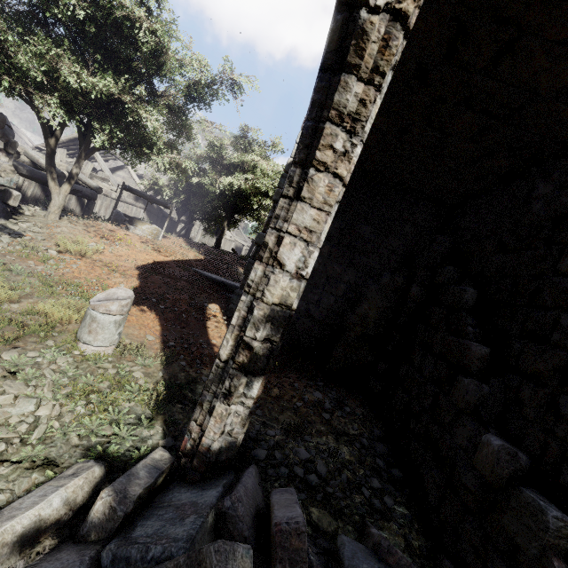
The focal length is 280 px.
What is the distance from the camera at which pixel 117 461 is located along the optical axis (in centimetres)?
279

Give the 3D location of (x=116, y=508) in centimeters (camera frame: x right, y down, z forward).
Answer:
(-123, 165, 209)

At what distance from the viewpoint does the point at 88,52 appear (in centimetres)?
735

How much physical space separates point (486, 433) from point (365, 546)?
177 cm

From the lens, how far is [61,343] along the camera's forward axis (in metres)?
4.14

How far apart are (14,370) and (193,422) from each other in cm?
240

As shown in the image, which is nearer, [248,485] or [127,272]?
[248,485]

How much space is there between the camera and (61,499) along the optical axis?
2213mm

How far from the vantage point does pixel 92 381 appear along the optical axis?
3.66m

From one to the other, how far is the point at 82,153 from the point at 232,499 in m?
10.2

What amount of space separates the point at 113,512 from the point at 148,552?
46 centimetres

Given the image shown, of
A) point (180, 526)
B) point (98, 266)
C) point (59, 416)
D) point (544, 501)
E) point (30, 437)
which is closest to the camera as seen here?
point (180, 526)

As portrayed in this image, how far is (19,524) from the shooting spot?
192 cm

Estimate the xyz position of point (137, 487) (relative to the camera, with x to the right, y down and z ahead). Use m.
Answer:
(-1.19, 1.66, 2.31)

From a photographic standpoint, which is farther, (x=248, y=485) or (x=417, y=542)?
(x=417, y=542)

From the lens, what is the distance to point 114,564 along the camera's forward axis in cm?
183

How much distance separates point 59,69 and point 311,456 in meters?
10.1

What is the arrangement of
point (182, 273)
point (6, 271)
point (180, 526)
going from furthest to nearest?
point (182, 273) → point (6, 271) → point (180, 526)

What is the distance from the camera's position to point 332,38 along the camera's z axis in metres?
2.08

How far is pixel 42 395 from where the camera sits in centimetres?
318

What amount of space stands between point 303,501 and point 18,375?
11.8ft

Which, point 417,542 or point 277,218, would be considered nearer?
point 277,218

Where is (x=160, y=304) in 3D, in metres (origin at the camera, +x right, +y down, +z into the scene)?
(-2.89, 0.49, 6.62)
